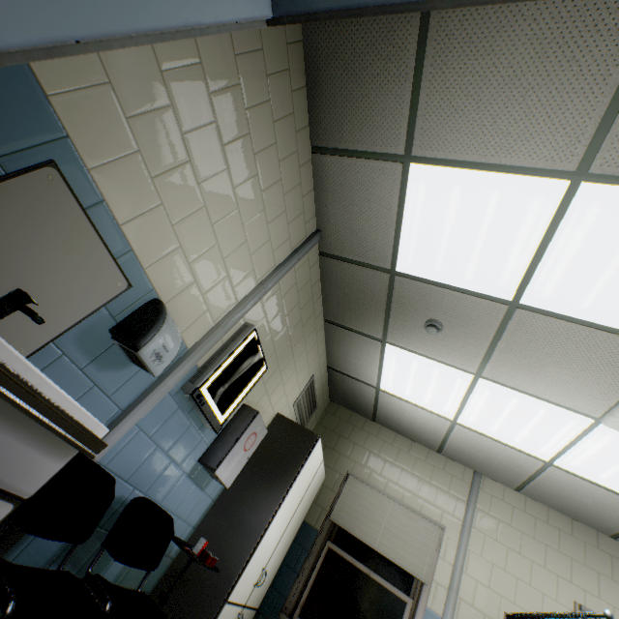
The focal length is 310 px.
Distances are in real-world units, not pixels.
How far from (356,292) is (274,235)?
1218 millimetres

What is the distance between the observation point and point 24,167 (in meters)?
1.09

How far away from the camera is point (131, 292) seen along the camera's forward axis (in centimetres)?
158

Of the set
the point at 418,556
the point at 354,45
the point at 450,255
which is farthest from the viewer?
the point at 418,556

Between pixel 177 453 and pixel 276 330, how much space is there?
4.20ft

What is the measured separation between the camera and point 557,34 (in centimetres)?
149

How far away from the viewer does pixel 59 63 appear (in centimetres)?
108

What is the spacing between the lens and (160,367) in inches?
62.7

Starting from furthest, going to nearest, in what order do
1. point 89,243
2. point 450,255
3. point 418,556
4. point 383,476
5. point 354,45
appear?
point 383,476 > point 418,556 > point 450,255 > point 354,45 > point 89,243

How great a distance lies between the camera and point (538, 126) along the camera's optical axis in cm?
173

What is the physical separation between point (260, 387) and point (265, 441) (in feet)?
2.20

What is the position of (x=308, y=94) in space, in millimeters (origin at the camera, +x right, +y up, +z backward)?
(-11, 1581, -2273)

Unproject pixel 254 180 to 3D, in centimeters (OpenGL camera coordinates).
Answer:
(-37, 87, -209)

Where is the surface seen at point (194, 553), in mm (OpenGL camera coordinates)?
(-900, -1919, -2432)

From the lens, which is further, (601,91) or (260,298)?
(260,298)

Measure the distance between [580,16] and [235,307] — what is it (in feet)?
7.89

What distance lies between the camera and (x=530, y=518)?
3.90 meters

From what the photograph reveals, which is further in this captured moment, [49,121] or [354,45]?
[354,45]

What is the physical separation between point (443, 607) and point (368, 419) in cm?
226

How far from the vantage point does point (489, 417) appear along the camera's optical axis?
11.3ft

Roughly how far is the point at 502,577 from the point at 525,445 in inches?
61.5

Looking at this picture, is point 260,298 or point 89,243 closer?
point 89,243

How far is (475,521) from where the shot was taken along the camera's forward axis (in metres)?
3.92
